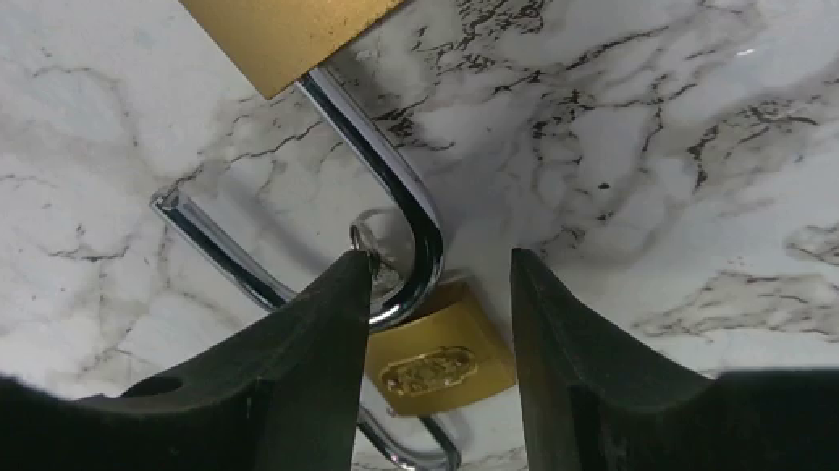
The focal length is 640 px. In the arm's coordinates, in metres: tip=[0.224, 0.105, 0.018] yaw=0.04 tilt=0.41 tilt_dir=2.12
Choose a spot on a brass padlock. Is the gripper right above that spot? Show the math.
Brass padlock: pixel (446, 360)
Spot straight below the gripper: (442, 261)
Offset right in the picture ≈ 0.001 m
Offset up in the picture ≈ -0.029 m
Picture right, in the arm's axes = (cos(yaw), sin(yaw)) = (cos(0.04), sin(0.04)) = (0.999, 0.040)
Picture up, in the arm's axes = (-sin(yaw), cos(yaw)) = (-0.040, 0.999)
Move = offset right × picture right + offset up × picture up = 0.001 × (0.999, 0.040) + (-0.029) × (-0.040, 0.999) = (0.002, -0.029) m
New position = tip + move = (0.224, 0.105) + (0.002, -0.029) = (0.226, 0.076) m
Length of the move = √(0.002² + (-0.029)²) = 0.029 m
Lined up (within 0.02 m)? 0.029 ≥ 0.02, so no
